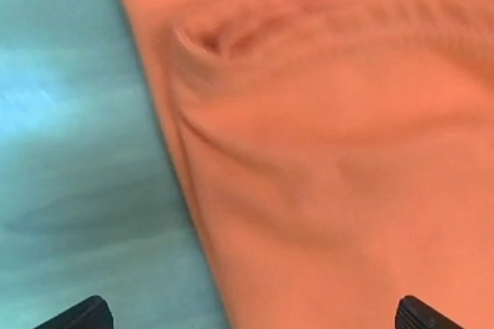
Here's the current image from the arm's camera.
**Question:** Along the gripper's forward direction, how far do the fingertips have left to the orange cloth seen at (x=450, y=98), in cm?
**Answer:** ~8.5 cm

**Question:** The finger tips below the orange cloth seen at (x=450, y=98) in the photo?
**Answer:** yes

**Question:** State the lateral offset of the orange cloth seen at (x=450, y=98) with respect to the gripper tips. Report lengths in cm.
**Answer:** right: 6.9 cm

